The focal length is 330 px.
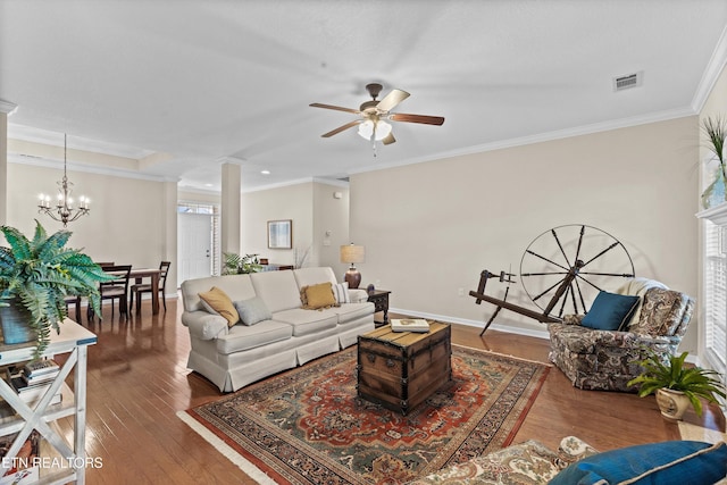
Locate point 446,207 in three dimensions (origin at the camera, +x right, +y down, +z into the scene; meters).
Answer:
(1.36, -0.57, 5.38)

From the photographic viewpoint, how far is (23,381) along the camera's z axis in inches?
60.7

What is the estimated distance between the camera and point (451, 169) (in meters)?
5.34

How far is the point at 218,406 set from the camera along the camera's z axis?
2621mm

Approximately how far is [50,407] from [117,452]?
0.72 metres

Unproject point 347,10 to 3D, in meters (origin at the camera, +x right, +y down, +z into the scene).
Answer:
(-0.10, -1.46, 2.08)

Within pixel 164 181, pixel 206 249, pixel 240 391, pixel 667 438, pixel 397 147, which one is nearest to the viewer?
pixel 667 438

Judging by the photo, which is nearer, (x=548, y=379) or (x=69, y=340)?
(x=69, y=340)

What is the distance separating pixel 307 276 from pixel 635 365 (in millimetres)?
3485

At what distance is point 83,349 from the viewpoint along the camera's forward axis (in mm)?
1599

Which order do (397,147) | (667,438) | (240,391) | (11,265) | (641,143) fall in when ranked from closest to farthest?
1. (11,265)
2. (667,438)
3. (240,391)
4. (641,143)
5. (397,147)

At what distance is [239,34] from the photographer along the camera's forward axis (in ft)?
7.68

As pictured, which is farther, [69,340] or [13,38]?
[13,38]

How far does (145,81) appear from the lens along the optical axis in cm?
299

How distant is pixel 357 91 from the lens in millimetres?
3180

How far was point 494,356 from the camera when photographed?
372 cm

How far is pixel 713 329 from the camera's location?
3162mm

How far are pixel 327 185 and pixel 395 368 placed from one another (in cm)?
577

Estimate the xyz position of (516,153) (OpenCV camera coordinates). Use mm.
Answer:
(2177, -1263, 4719)

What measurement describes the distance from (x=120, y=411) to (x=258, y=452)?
129 cm

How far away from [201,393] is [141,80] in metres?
2.83

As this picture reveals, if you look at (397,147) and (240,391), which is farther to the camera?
(397,147)

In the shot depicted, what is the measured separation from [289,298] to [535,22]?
345 cm
